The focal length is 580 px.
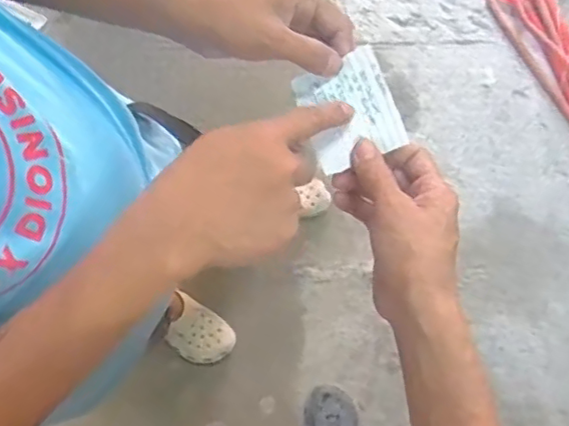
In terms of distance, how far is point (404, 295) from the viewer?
0.39 m

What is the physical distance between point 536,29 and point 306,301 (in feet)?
3.48

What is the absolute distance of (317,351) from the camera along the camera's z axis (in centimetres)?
144.5

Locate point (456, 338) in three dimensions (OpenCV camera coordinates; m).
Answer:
(0.110, 0.080, 0.370)

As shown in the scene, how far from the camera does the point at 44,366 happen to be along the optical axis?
0.34 m

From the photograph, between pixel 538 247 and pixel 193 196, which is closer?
pixel 193 196

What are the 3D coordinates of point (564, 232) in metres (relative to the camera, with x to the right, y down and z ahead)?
(0.756, 0.053, 1.564)

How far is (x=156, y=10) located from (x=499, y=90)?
1466 mm

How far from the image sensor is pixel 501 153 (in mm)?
1635

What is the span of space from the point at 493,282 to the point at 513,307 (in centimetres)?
8.0

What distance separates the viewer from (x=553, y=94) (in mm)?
1665

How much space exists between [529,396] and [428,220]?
4.056 ft

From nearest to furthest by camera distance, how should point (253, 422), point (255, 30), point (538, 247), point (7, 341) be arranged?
1. point (7, 341)
2. point (255, 30)
3. point (253, 422)
4. point (538, 247)

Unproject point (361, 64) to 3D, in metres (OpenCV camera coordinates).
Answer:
(0.057, -0.111, 0.434)

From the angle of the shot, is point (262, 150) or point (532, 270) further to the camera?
point (532, 270)

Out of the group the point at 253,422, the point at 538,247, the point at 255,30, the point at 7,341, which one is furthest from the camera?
the point at 538,247

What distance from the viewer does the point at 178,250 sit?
351mm

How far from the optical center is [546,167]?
5.307ft

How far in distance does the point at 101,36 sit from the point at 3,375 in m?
1.54

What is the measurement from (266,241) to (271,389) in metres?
1.13

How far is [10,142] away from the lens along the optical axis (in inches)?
13.70

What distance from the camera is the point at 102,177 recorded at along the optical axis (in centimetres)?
41.5

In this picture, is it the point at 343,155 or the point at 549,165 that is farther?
the point at 549,165
